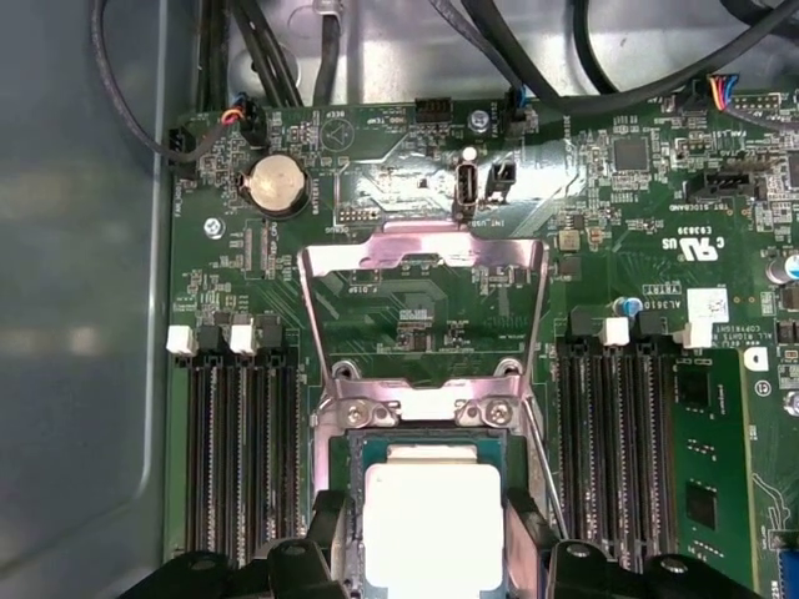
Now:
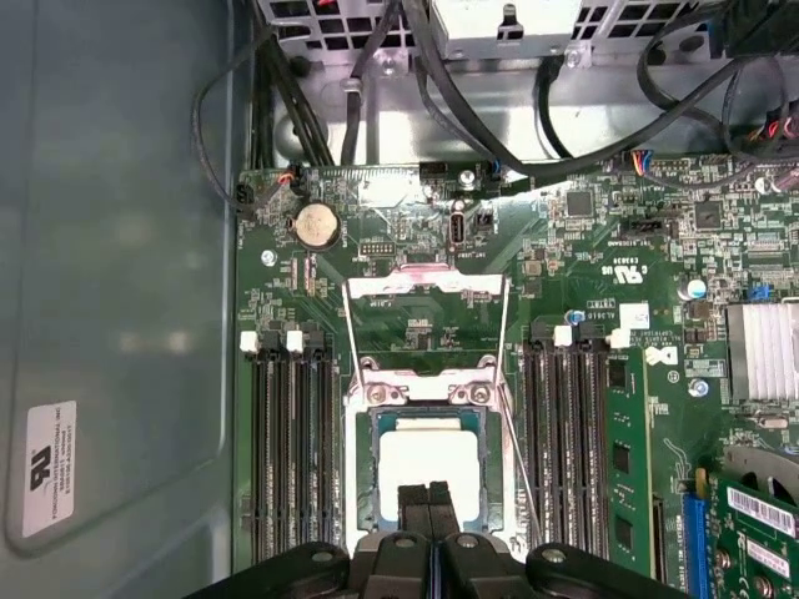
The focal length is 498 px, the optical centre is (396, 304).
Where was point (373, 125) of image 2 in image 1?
[356, 60]
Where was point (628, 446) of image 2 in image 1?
[713, 488]
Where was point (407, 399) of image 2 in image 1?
[399, 419]
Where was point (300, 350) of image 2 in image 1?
[249, 351]
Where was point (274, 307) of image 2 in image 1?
[220, 294]
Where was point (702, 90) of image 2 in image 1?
out of view
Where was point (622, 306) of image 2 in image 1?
[690, 292]
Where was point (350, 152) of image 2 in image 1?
[325, 93]
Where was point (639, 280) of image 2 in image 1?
[714, 256]
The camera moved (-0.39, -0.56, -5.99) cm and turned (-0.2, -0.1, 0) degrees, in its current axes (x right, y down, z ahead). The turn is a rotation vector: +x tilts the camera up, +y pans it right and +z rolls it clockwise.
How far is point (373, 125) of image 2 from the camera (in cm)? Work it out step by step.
In image 1: (356, 60)
Lens distortion: small
With the camera's turn undone = (356, 60) rotated by (0.2, 0.1, 0) degrees = (357, 58)
Shift in y = 58 − 125 = -67 px
Pixels from centre = 58 − 304 = -246 px
Depth = (focal length × move down − pixels from centre × move ahead) ÷ shift = (498 × (-0.56) − (-246) × (-5.99)) ÷ (-67) = (-278.88 − 1473.54) ÷ (-67) = -1752.42 ÷ (-67) = 26.2 cm
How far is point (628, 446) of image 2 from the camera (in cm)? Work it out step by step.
In image 1: (713, 488)
Lens distortion: small
With the camera's turn undone = (713, 488) rotated by (0.2, 0.1, 0) degrees = (714, 486)
Shift in x = 714 − 628 = 86 px
Pixels from centre = 714 − 396 = 318 px
Depth = (focal length × move right − pixels from centre × move ahead) ÷ shift = (498 × (-0.39) − 318 × (-5.99)) ÷ 86 = (-194.22 − (-1904.82)) ÷ 86 = 1710.6 ÷ 86 = 19.9 cm
